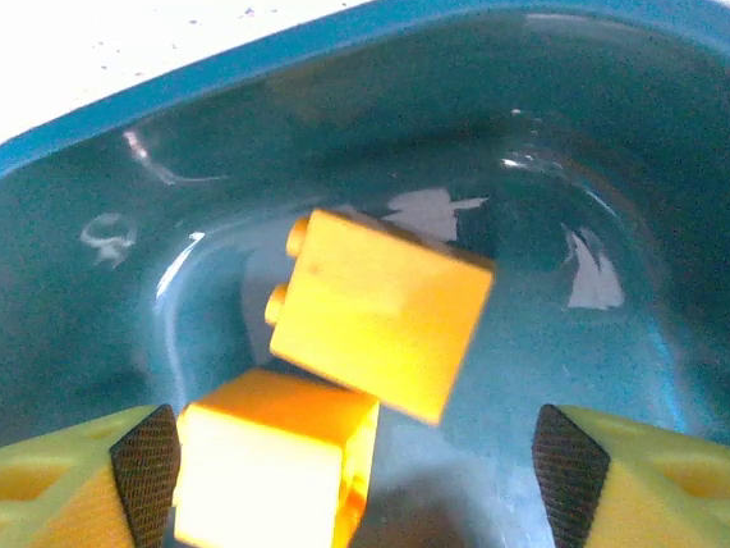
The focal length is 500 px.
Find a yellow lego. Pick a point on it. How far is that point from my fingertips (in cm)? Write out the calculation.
Where the fingertips would meet: at (355, 432), depth ~ 9.3 cm
Yellow lego: at (376, 311), depth ~ 10.0 cm
Forward = object depth - fingertip depth = 10.0 - 9.3 = 0.7 cm
Right of the fingertips ~ 0.4 cm
Down from the fingertips ~ -2.2 cm
Distance = sqrt(forward**2 + right**2 + down**2) = sqrt(0.7**2 + 0.4**2 + (-2.2)**2) = 2.3 cm
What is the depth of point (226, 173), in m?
0.11
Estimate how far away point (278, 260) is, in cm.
13.8
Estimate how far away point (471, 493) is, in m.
0.13
